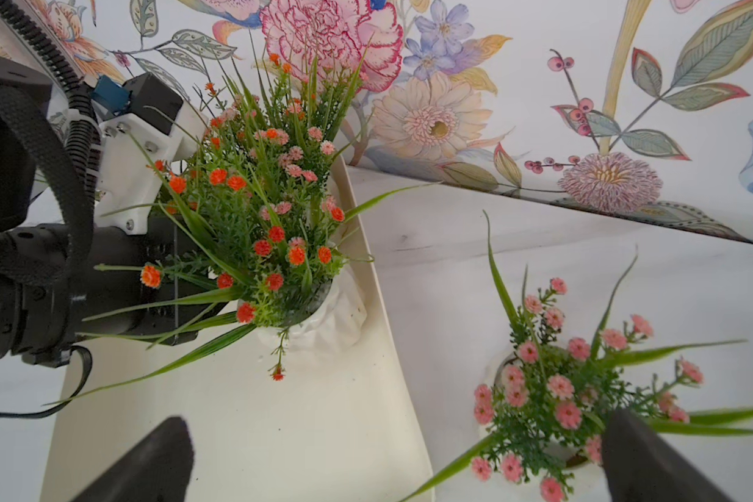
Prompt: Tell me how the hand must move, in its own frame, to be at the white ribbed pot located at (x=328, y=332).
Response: Left by 2.0 inches; down by 5.2 inches; forward by 7.4 inches

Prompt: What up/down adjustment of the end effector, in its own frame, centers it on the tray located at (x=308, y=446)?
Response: Down by 8.7 inches

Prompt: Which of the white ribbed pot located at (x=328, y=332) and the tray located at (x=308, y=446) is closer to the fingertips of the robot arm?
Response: The white ribbed pot

